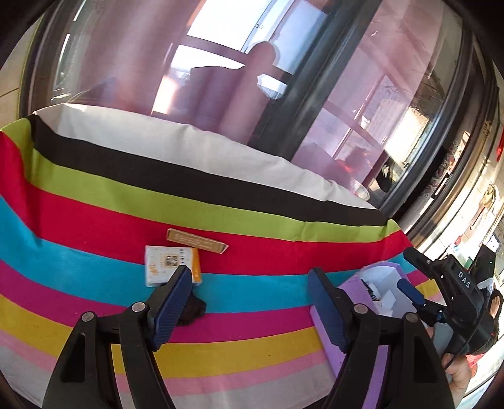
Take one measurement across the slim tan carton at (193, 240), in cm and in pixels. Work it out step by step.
Physical span ≈ 8.6 cm
Edge pixels: (166, 233), (226, 249)
Span in the image = sqrt((226 - 166)^2 + (249 - 233)^2) = 62 px
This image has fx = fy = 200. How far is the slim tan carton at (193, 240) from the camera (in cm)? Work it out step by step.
Distance from the camera = focal length * physical span / span in the image = 200 * 8.6 / 62 = 27.7 cm
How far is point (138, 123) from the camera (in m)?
0.210
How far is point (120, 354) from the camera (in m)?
0.136
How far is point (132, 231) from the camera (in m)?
0.233
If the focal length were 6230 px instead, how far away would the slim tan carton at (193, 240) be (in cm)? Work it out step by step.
Distance from the camera = focal length * physical span / span in the image = 6230 * 8.6 / 62 = 864.2 cm
